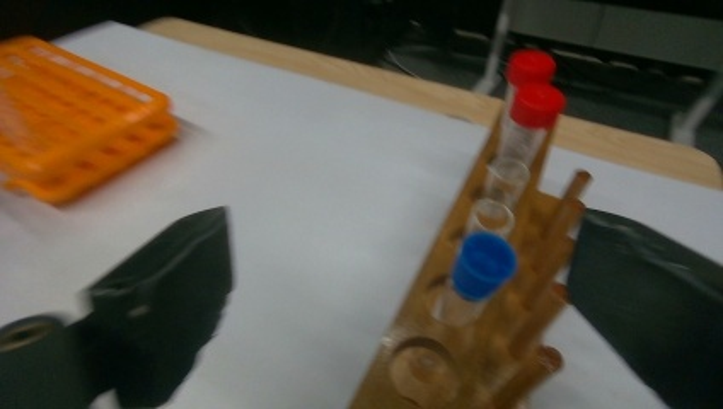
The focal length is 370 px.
Query: Give a pixel on a blue-capped tube, and its distance along the optical axis in cm.
Result: (480,270), 10.6 centimeters
